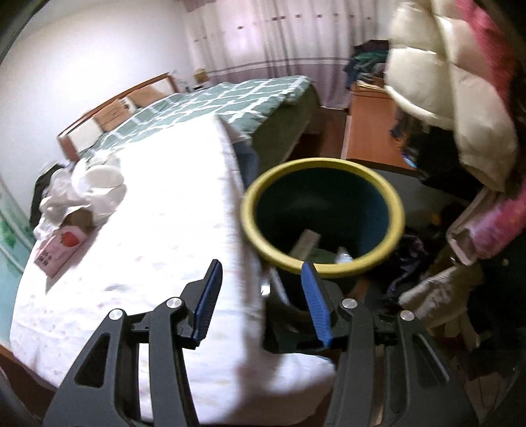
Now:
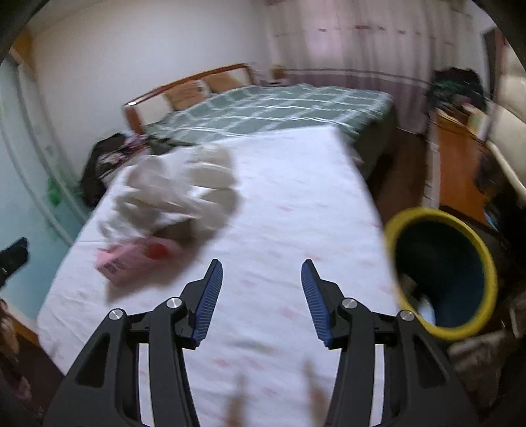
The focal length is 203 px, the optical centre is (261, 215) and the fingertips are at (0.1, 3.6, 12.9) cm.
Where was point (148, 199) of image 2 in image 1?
[59, 200]
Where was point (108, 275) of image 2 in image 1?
[43, 268]
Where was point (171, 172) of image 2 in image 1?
[74, 178]
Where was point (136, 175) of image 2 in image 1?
[51, 186]
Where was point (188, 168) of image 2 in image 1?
[87, 172]
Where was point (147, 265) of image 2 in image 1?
[66, 253]
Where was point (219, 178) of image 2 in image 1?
[113, 177]
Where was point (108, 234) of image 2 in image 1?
[39, 236]
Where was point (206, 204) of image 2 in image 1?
[97, 196]
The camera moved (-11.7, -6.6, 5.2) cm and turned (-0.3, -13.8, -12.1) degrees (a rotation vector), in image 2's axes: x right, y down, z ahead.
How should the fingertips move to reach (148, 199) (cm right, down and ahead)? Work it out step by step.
Match in image 1: (59, 200)
Lens distortion: too large to triangulate
Depth ≈ 20.6 cm
Right of the camera ≈ -12.9 cm
Down from the camera ≈ -1.8 cm
From the fingertips = (right, down, depth) − fingertips = (-12.9, -1.8, 20.6) − (0.1, 3.6, 12.9) = (-13.0, -5.4, 7.7) cm
Between the fingers? no
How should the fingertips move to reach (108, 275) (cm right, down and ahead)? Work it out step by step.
Match in image 1: (43, 268)
Lens distortion: too large to triangulate
Depth ≈ 20.6 cm
Right of the camera ≈ -20.6 cm
Down from the camera ≈ 8.2 cm
From the fingertips = (right, down, depth) − fingertips = (-20.6, 8.2, 20.6) − (0.1, 3.6, 12.9) = (-20.7, 4.6, 7.7) cm
Between the fingers? no
